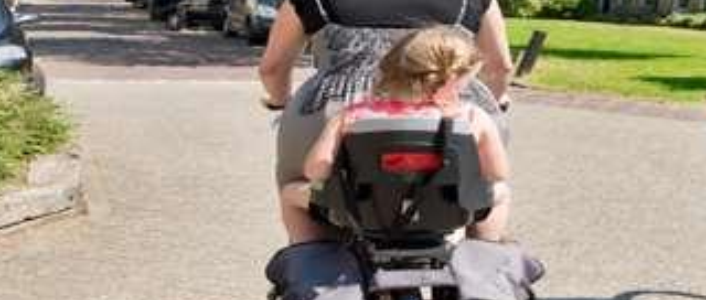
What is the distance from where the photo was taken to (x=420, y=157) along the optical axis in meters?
3.14

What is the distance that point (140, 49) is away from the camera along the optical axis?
24252 mm

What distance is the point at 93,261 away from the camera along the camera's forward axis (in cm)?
615

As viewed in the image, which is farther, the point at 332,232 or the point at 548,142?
the point at 548,142

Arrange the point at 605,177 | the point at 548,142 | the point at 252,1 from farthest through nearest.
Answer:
the point at 252,1, the point at 548,142, the point at 605,177

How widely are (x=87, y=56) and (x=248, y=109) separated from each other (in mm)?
9312

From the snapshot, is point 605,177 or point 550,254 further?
point 605,177

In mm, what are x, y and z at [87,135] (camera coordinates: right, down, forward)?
(-2520, -134, 11046)

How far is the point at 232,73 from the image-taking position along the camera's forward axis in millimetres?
18475

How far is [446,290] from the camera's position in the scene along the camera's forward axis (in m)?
3.31

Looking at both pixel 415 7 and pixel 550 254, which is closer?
pixel 415 7

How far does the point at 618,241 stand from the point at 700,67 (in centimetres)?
1605

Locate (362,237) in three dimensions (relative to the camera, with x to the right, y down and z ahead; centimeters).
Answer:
(3, 26, 335)

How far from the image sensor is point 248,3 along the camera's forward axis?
25.9 meters

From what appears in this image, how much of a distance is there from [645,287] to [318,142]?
2.99 metres

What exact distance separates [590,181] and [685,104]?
6.40 m

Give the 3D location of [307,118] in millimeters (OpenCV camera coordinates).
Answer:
(-141, -100, 3618)

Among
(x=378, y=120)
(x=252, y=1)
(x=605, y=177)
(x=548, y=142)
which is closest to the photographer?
(x=378, y=120)

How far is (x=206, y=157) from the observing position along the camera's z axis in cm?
988

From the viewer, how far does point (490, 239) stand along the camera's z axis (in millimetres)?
3697

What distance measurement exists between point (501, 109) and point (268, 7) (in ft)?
71.2

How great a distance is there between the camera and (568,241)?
6793 millimetres

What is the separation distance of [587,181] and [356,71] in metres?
5.62
